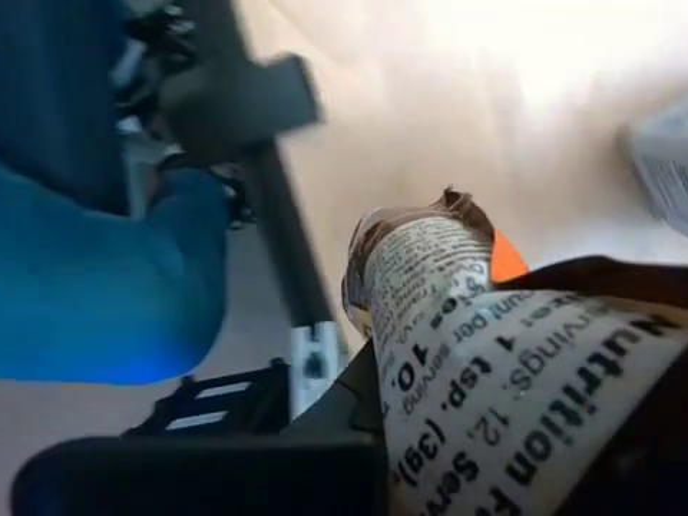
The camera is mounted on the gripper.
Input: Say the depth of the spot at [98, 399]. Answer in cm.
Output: Estimated at 121.3 centimetres.
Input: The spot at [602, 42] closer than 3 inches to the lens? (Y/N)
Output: N
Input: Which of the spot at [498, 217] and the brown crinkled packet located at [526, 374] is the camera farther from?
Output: The spot at [498, 217] is more distant.
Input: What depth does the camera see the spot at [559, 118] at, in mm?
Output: 158 millimetres, roughly.
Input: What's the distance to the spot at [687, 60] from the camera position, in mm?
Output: Around 145 millimetres.
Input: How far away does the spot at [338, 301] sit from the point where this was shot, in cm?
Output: It's 19.4 centimetres away.
